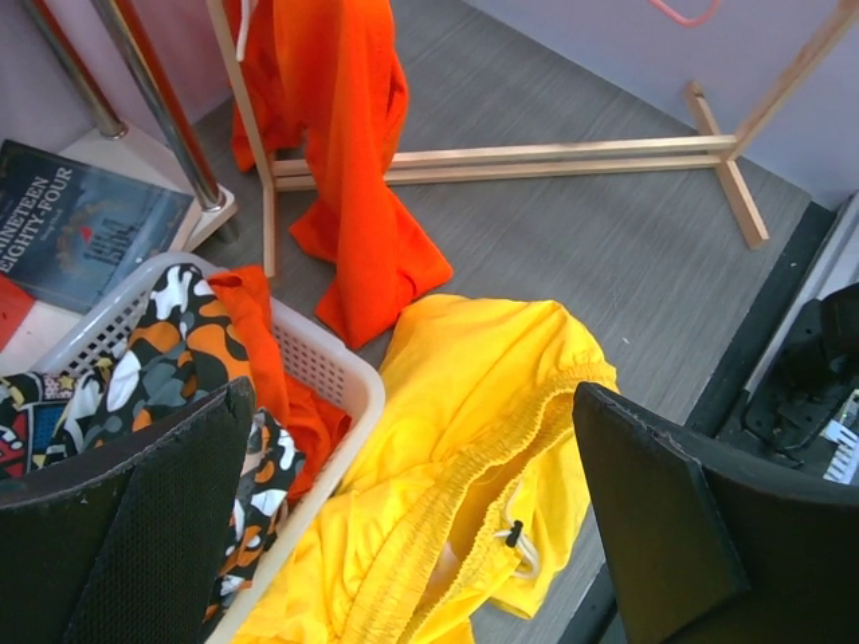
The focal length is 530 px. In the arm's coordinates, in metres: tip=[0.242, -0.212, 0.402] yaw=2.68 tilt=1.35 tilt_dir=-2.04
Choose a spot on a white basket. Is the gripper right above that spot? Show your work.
White basket: pixel (317, 358)
Spot straight below the gripper: (410, 524)
Error right in the picture ≈ -0.084 m
Error up in the picture ≈ 0.137 m
Picture right, in the arm's axes = (cos(yaw), sin(yaw)) = (cos(2.68), sin(2.68)) = (-0.895, 0.445)
Picture up, in the arm's axes = (-sin(yaw), cos(yaw)) = (-0.445, -0.895)
Move = error right × picture right + error up × picture up = -0.084 × (-0.895, 0.445) + 0.137 × (-0.445, -0.895) = (0.014, -0.160) m
New position = tip + move = (0.242, -0.212) + (0.014, -0.160) = (0.256, -0.372) m
Distance to move = √(0.014² + (-0.160)²) = 0.161 m
Lined up (within 0.02 m)? 0.161 ≥ 0.02, so no
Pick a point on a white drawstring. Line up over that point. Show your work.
White drawstring: pixel (524, 544)
Spot straight below the gripper: (410, 524)
Error right in the picture ≈ 0.095 m
Error up in the picture ≈ -0.016 m
Picture right, in the arm's axes = (cos(yaw), sin(yaw)) = (cos(2.68), sin(2.68)) = (-0.895, 0.445)
Picture up, in the arm's axes = (-sin(yaw), cos(yaw)) = (-0.445, -0.895)
Move = error right × picture right + error up × picture up = 0.095 × (-0.895, 0.445) + (-0.016) × (-0.445, -0.895) = (-0.078, 0.057) m
New position = tip + move = (0.242, -0.212) + (-0.078, 0.057) = (0.164, -0.155) m
Distance to move = √((-0.078)² + 0.057²) = 0.097 m
Lined up already (within 0.02 m)? 0.097 ≥ 0.02, so no
